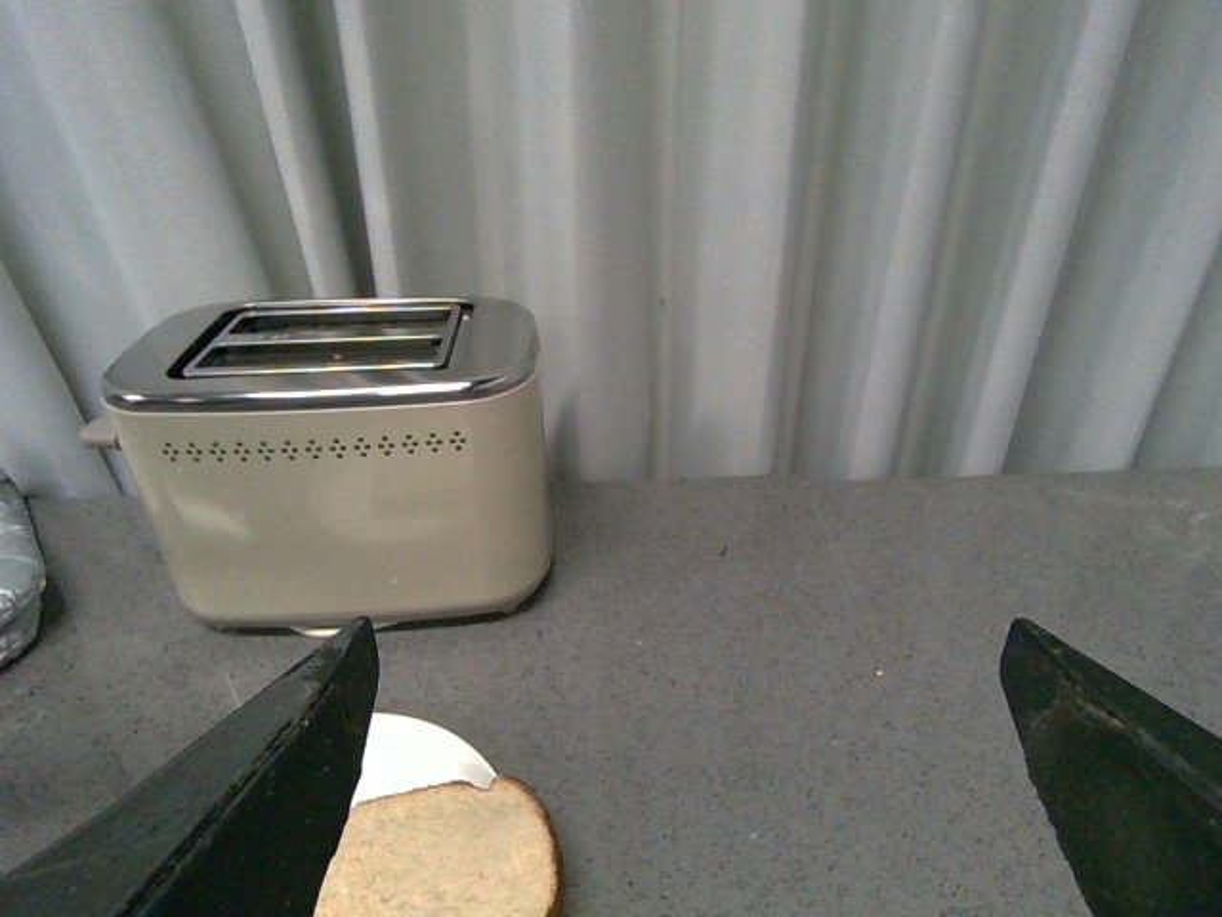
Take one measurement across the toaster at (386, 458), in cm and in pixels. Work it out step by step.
True size ≈ 23.6 cm
Opposite edges: (134, 476), (542, 448)
Size in pixels = √((542 - 134)² + (476 - 448)²) = 409 px
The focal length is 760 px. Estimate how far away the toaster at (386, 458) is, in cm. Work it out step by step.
Distance from the camera = focal length · true size / size in pixels = 760 · 23.6 / 409 = 43.9 cm
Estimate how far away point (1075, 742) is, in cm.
8.5
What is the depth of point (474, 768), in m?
0.397
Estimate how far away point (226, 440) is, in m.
0.419
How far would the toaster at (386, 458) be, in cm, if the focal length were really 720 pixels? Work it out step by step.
Distance from the camera = focal length · true size / size in pixels = 720 · 23.6 / 409 = 41.5 cm
